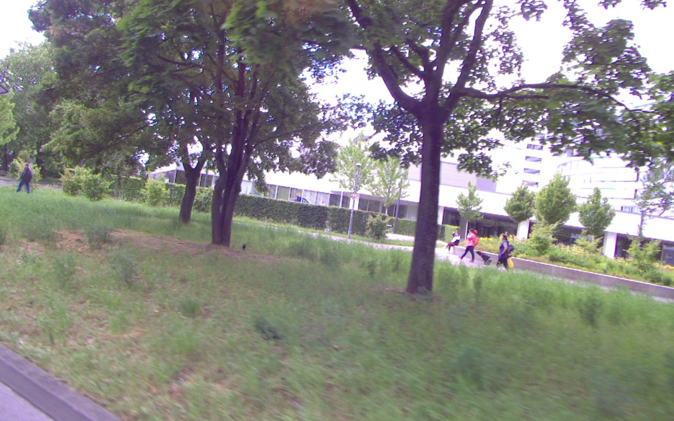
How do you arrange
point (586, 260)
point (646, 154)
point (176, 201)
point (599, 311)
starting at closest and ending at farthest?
point (599, 311) → point (646, 154) → point (586, 260) → point (176, 201)

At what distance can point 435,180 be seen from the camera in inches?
297

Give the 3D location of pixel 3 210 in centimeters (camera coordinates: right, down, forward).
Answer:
(-828, 0, 1097)

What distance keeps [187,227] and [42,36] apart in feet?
30.4

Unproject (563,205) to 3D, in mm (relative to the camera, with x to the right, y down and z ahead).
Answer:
(14579, -323, 27699)

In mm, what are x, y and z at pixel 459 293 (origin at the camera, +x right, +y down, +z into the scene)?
(2284, 1484, 8093)

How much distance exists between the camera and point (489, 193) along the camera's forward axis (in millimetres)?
48864

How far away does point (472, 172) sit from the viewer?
37.5 feet

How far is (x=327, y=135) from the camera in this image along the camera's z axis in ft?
33.3

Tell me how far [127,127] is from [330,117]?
470 cm

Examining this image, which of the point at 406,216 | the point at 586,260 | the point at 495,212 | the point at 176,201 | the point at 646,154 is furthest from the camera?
the point at 406,216

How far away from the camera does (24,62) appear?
36.7 m

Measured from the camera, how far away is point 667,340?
7162 mm

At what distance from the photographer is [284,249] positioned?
11.9 metres

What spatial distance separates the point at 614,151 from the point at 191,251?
7.76 meters

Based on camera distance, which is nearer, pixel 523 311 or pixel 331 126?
pixel 523 311

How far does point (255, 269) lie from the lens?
7.81m

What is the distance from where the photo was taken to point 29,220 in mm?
8948

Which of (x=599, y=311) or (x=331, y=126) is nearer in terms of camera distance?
(x=599, y=311)

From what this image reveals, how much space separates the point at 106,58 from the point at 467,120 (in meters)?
8.37

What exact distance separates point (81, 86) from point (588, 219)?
35.5m

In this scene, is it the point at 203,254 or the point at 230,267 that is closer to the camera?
the point at 230,267

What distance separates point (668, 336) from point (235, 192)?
8977mm
